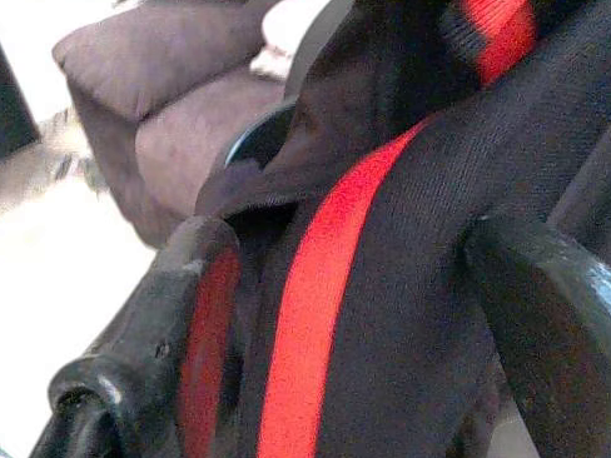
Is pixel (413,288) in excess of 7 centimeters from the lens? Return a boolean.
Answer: True
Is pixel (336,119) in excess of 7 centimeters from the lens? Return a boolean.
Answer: True
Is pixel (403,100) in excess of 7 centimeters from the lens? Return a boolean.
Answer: True
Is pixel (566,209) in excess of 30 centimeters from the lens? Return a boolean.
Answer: False
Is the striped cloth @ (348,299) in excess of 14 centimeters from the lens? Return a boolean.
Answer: False
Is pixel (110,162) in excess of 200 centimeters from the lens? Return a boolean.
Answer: False
